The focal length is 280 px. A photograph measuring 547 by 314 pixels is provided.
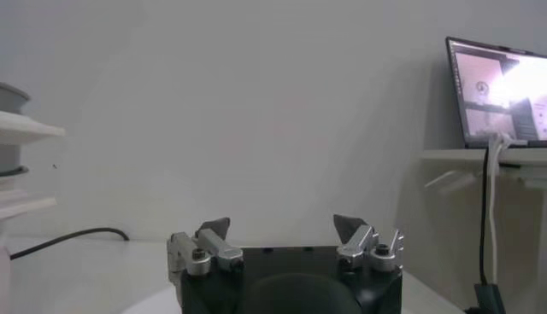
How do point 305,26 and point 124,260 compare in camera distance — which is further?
point 305,26

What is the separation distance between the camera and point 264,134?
581 millimetres

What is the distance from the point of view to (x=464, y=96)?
0.563 meters

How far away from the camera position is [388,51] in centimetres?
63.7

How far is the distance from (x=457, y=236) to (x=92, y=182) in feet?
2.619

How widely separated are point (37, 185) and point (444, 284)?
892 mm

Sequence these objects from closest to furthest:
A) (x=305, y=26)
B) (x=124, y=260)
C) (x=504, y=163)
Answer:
(x=124, y=260) < (x=504, y=163) < (x=305, y=26)

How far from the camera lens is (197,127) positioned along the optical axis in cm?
55.4

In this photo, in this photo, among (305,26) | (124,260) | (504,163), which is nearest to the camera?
(124,260)

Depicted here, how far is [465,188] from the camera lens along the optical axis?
53.7 centimetres

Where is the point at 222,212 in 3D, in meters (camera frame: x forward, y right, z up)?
(0.570, -0.107, -0.101)

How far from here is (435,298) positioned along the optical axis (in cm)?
40.5

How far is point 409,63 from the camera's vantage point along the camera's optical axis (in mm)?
650

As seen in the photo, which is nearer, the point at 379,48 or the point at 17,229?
the point at 17,229

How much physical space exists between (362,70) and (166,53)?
413mm

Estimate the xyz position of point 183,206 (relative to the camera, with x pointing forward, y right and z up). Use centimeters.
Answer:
(55.6, -18.2, -8.9)

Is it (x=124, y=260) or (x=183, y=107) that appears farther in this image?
(x=183, y=107)

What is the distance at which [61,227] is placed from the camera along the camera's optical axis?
0.520 metres

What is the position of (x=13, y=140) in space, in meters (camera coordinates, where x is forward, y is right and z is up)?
(0.213, -0.200, 0.017)

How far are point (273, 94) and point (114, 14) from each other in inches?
12.97

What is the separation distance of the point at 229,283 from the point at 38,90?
0.575m

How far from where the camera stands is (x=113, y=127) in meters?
0.527

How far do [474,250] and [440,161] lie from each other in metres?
0.284
